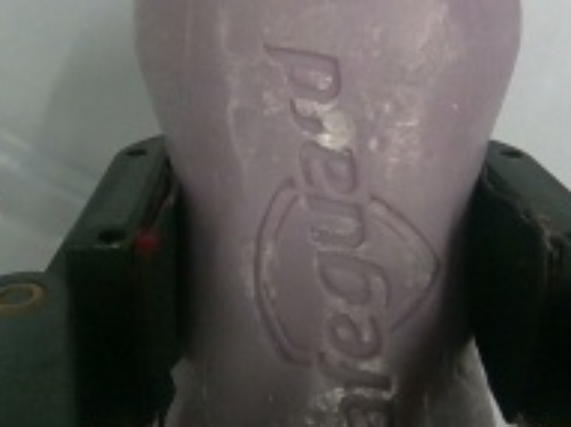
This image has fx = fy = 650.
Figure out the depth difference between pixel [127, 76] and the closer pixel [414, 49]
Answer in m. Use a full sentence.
From the viewpoint, pixel [127, 76] is farther than pixel [414, 49] by approximately 0.066 meters.
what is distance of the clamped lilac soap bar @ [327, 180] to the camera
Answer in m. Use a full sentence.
The distance from the camera to the clamped lilac soap bar @ [327, 180] is 0.071 meters.
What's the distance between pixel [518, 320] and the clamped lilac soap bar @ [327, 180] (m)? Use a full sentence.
The segment joining pixel [518, 320] and the clamped lilac soap bar @ [327, 180] has a length of 0.027 meters.
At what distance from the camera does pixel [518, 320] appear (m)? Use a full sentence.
Along the camera's viewing axis, pixel [518, 320] is 0.075 meters out.
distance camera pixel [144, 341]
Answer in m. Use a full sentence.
Pixel [144, 341] appears at a camera distance of 0.071 meters.
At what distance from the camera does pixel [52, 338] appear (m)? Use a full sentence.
From where the picture was taken, pixel [52, 338] is about 0.061 meters away.
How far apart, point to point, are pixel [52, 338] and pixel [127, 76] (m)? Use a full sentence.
distance from pixel [52, 338] to pixel [127, 76] is roughly 0.086 meters
